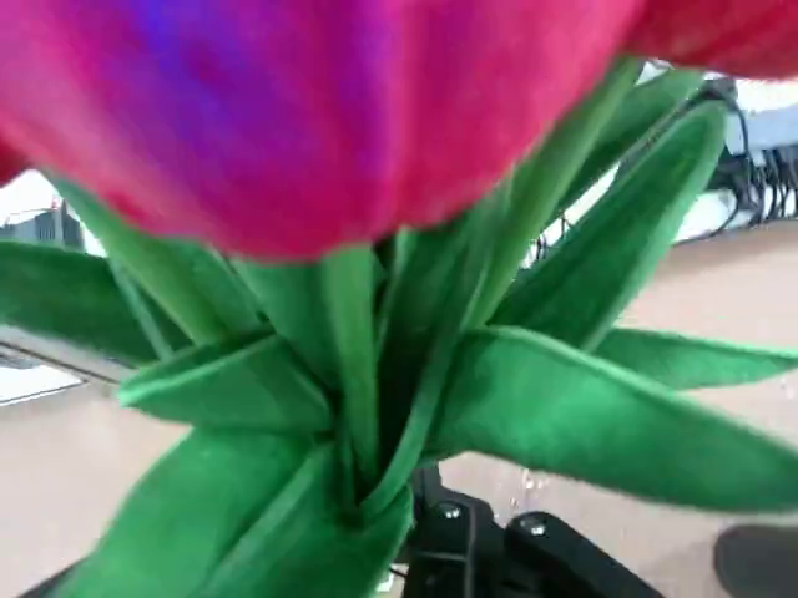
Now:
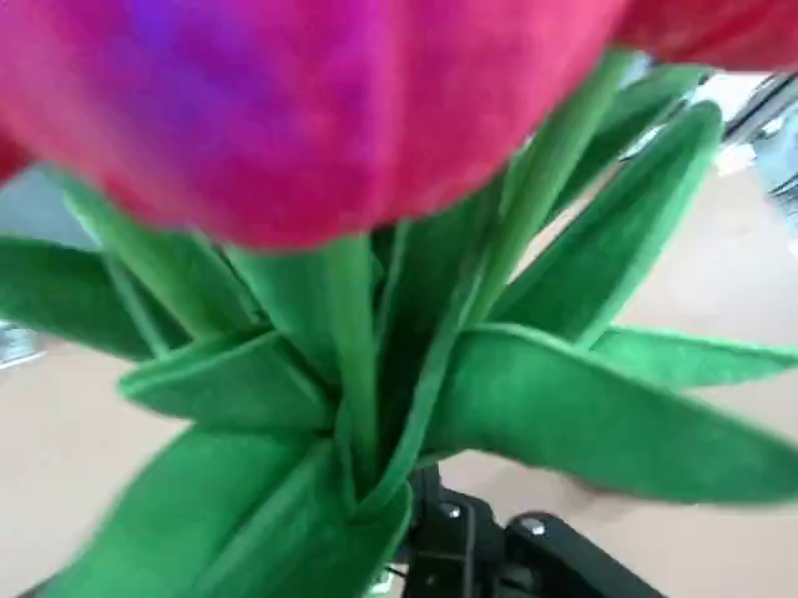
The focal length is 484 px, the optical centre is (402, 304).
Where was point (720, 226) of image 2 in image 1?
out of view
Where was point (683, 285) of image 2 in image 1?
out of view
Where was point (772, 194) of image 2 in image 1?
out of view
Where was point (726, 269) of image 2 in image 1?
out of view
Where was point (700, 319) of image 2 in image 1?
out of view
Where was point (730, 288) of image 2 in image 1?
out of view
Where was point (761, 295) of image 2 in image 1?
out of view
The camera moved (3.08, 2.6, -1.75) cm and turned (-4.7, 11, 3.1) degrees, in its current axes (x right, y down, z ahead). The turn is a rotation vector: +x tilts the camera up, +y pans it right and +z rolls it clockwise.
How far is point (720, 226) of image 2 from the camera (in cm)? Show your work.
Same point in image 1: out of view, so can't triangulate
Depth ≈ 79.5 cm
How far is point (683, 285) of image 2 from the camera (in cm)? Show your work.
Same point in image 1: out of view, so can't triangulate
Depth ≈ 75.7 cm
